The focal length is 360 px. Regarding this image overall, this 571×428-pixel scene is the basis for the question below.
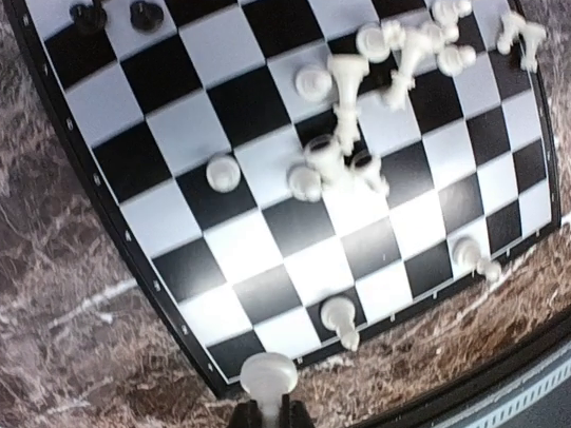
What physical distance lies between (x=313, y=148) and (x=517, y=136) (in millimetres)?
137

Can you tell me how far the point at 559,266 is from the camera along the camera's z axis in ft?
0.84

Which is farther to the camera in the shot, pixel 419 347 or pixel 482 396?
pixel 482 396

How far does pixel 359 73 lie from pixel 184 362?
0.659 feet

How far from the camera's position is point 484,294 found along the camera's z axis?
24.6cm

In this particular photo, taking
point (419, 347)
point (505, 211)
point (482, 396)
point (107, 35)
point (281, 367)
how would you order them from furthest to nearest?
point (482, 396) → point (419, 347) → point (505, 211) → point (107, 35) → point (281, 367)

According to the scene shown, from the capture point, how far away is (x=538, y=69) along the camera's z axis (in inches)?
7.27

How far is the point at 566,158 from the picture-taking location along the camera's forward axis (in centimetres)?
22.7

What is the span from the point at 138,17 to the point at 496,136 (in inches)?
8.05

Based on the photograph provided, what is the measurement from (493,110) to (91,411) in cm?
34.8

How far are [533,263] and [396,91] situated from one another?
197 millimetres

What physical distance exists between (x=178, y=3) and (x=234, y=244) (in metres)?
0.12

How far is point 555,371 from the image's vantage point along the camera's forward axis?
11.85 inches

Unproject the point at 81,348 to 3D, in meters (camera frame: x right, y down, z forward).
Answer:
(-0.136, 0.090, 0.205)

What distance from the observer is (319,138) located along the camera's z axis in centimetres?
17.5

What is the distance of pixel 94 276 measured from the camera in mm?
193

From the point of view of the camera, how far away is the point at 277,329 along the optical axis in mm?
203

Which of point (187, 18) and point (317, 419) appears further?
point (317, 419)

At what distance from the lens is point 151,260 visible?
7.06 inches

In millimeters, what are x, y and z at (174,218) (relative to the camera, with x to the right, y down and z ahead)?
(-55, 2, 175)

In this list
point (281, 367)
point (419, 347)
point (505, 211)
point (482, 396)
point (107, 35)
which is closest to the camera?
point (281, 367)

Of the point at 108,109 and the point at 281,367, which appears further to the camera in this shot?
the point at 108,109

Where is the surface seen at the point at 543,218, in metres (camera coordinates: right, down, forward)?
(0.186, 0.002, 0.217)
